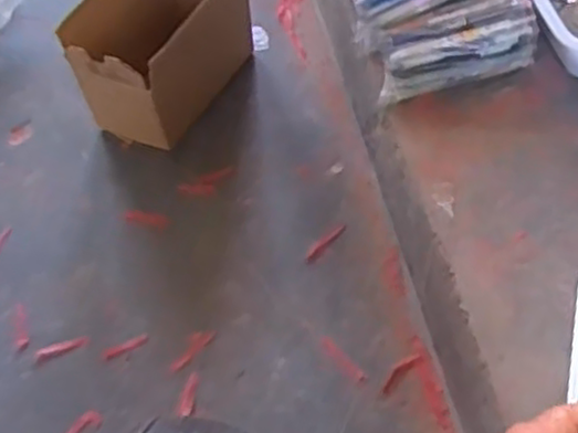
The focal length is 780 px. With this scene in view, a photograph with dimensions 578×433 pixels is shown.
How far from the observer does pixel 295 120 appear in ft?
3.267

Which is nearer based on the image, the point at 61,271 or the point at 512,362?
the point at 512,362

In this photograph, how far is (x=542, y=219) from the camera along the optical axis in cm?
70.4

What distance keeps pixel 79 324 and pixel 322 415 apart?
29.3 centimetres

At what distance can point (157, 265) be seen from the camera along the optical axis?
910 millimetres

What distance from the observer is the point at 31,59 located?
1.046m

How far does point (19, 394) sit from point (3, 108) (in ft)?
1.239

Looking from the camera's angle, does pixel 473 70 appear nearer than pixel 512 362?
No

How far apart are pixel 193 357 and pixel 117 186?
236 mm

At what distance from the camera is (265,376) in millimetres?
837

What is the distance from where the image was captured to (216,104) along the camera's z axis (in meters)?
0.997

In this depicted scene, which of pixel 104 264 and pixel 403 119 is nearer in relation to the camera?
pixel 403 119

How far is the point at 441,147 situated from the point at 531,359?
0.737ft

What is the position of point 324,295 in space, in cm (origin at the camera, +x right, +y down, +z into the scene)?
(4.0, 8.8, 88.2)

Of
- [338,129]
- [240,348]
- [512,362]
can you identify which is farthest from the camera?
[338,129]

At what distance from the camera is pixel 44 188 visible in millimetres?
973

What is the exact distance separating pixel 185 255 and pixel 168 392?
0.157 metres

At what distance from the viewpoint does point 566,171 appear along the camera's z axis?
721 mm

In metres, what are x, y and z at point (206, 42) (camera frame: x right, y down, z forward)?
(-0.097, -0.205, 0.905)

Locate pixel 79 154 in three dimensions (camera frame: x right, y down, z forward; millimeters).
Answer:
(-262, -79, 978)

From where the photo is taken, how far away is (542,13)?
0.741 meters

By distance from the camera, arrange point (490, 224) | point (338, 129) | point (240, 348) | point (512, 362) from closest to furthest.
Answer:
1. point (512, 362)
2. point (490, 224)
3. point (240, 348)
4. point (338, 129)

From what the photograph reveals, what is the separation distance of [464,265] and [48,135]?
1.890 feet
